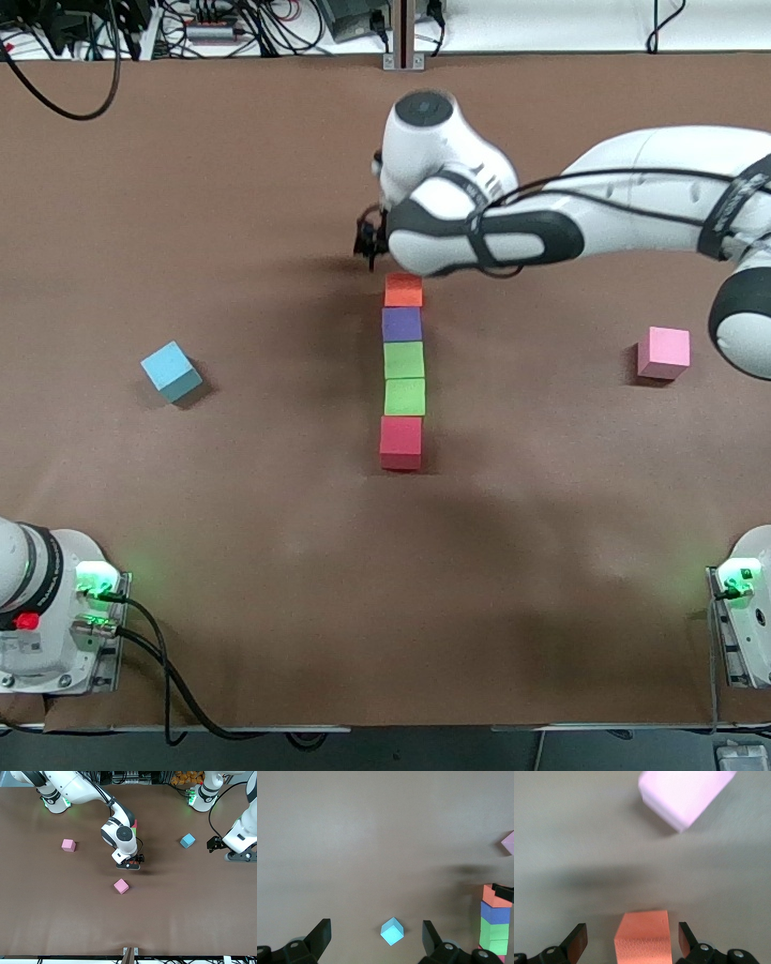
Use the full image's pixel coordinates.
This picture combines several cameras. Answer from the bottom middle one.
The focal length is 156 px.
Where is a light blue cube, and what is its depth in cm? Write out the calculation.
Location: (392, 930)
Edges: (385, 922), (399, 940)
Size in the image = sqrt((399 - 385)^2 + (940 - 922)^2) = 23 px
Real size ≈ 7.9 cm
Depth = focal length * real size / size in the image = 156 * 7.9 / 23 = 53.6 cm
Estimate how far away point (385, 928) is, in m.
0.57
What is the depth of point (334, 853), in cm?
56.4
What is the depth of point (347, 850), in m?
0.56
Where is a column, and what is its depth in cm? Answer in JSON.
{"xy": [494, 924], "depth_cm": 52.6}
